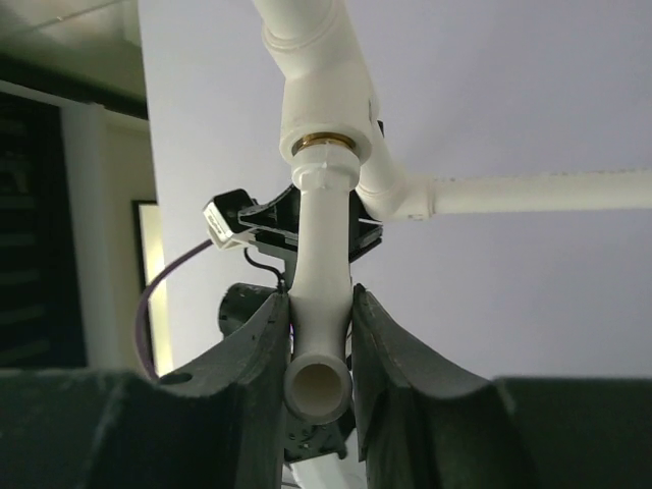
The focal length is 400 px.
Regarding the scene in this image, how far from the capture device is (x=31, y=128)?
157.7 centimetres

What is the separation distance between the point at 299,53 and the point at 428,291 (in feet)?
1.78

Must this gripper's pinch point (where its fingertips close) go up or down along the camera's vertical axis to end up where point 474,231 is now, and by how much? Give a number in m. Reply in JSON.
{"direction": "up", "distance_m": 0.045}

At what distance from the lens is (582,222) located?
1.793ft

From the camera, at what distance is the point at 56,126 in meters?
1.65

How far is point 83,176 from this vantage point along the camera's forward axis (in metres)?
1.63

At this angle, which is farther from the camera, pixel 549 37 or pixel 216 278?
pixel 216 278

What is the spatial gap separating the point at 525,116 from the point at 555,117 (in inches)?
1.53

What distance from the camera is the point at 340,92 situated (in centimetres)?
14.8

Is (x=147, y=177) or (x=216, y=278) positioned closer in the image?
(x=216, y=278)

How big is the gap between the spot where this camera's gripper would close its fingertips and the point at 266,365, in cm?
7.1

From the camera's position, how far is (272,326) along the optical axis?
0.335 ft

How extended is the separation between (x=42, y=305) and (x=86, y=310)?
0.526 feet

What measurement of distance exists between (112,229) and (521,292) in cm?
159.7

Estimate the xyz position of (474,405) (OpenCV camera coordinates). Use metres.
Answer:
(0.013, 0.014, 0.036)

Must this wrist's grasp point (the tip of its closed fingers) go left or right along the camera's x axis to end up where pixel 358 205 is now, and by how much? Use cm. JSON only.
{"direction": "right", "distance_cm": 2.4}

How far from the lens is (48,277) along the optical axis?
165.7 cm

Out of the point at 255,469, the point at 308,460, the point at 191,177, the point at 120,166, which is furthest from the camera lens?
the point at 120,166

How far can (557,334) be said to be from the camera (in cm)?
57.6

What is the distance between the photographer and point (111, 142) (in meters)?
1.66

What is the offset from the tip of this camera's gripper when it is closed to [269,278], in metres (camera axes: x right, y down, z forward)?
(-0.106, 0.036, 0.590)

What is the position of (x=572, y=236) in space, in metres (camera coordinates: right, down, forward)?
(0.344, -0.018, 0.554)

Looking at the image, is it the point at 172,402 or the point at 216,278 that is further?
the point at 216,278

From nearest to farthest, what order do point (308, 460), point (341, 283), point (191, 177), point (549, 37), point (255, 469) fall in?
point (255, 469), point (341, 283), point (308, 460), point (549, 37), point (191, 177)

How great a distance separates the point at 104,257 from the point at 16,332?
432 millimetres

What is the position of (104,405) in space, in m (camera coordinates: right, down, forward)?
(-0.018, 0.013, 0.032)

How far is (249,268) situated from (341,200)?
2.077 ft
